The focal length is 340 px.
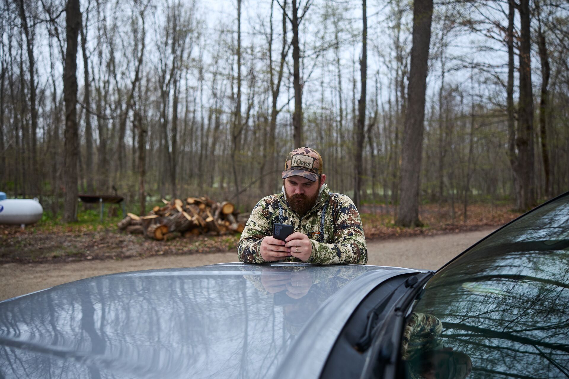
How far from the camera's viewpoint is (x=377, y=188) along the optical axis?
73.5 ft

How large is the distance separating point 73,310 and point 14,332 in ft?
0.55

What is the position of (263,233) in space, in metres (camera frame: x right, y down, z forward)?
(-0.15, 0.32, 2.48)

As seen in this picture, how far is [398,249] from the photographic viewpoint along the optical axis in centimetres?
828

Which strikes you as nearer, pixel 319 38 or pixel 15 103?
pixel 319 38

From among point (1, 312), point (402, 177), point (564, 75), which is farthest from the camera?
point (564, 75)

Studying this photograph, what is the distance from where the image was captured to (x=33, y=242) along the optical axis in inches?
347

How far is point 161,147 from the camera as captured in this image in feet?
99.5

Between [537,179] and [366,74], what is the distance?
79.0 feet

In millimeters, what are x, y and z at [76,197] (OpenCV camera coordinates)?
(-7924, 288, 12852)

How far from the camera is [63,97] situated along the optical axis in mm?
18438

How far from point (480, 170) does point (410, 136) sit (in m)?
18.4

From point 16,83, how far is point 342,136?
1869 centimetres

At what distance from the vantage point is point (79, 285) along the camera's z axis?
4.82 ft

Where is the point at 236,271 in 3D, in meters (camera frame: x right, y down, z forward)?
(-0.23, 0.39, 1.59)

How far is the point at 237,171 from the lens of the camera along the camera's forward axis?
27.2m

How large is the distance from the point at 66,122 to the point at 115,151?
15.4 meters

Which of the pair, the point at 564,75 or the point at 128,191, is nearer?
the point at 564,75

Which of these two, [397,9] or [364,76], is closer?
[397,9]

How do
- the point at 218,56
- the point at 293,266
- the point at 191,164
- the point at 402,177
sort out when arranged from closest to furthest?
the point at 293,266, the point at 402,177, the point at 218,56, the point at 191,164

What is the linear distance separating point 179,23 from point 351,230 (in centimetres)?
2183

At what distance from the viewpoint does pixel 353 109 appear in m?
20.7

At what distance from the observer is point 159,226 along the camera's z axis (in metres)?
9.56
